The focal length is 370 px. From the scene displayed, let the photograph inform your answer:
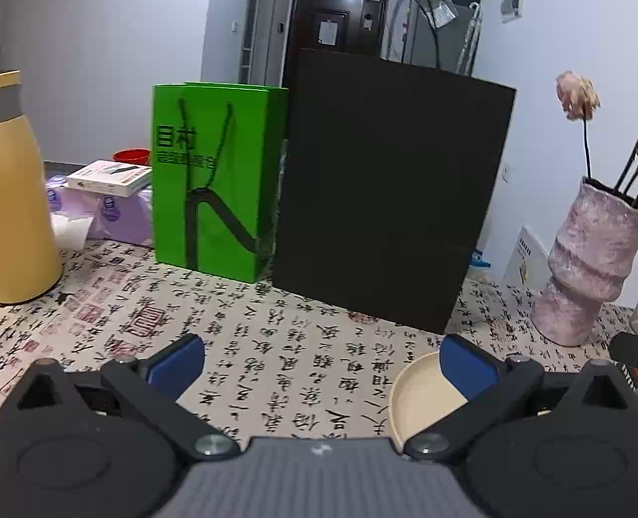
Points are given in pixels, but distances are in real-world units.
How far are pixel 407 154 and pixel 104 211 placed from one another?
0.503 metres

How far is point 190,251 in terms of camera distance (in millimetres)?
545

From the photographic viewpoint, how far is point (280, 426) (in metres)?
0.340

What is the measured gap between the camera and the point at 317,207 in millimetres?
471

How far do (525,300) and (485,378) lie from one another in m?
0.584

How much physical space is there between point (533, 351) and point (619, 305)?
1.657 feet

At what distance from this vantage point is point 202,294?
495 millimetres

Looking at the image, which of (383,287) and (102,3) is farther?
(102,3)

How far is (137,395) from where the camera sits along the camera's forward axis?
0.239 feet

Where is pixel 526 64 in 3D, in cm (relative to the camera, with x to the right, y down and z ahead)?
(108.1, -100.4, 149.6)

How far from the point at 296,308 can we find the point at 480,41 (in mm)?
2874

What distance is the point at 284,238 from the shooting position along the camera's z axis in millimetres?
504

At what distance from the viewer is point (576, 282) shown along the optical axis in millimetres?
438

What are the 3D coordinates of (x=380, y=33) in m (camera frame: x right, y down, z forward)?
(0.789, -2.904, 4.066)

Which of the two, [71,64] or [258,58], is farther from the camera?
[258,58]

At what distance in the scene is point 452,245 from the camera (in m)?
0.433

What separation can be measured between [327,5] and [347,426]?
5015mm

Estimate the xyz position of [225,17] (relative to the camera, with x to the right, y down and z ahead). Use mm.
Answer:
(-795, -2035, 2555)

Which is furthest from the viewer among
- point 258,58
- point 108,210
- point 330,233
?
point 258,58

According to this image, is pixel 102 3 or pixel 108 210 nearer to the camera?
pixel 108 210

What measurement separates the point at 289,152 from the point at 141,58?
111.32 inches

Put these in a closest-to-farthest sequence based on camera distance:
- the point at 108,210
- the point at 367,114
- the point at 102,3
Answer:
the point at 367,114 → the point at 108,210 → the point at 102,3

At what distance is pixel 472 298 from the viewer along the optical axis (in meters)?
0.584
